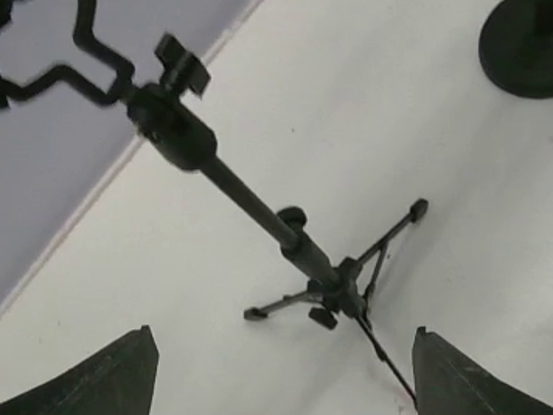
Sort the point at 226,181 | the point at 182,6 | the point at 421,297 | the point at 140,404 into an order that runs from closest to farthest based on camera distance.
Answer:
the point at 140,404 < the point at 226,181 < the point at 421,297 < the point at 182,6

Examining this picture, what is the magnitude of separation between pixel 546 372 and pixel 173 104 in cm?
33.7

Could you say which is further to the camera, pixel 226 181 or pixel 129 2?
pixel 129 2

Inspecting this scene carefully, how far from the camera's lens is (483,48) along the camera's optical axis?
1.744ft

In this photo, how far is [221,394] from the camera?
20.13 inches

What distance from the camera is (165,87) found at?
0.759 feet

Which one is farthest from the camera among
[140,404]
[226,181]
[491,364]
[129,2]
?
[129,2]

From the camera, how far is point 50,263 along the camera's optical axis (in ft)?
2.119

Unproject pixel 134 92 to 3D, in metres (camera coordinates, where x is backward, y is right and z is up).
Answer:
(-0.227, -0.051, 0.041)

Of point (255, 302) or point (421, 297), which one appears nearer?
point (421, 297)

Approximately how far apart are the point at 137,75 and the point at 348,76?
0.217 metres

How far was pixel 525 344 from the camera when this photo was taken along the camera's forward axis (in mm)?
432

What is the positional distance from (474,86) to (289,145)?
0.175 meters

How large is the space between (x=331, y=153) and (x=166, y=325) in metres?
0.219

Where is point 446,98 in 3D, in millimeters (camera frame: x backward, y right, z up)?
(-540, 150, 95)

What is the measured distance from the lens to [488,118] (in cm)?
51.7

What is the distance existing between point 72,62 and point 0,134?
9.2 cm

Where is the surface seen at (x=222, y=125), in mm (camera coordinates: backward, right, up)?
(-628, -53, 81)

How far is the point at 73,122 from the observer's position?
0.615 metres

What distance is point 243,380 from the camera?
0.508 metres

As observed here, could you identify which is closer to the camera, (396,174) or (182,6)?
(396,174)

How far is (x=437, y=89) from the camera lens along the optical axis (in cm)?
54.8

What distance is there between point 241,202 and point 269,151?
305 mm
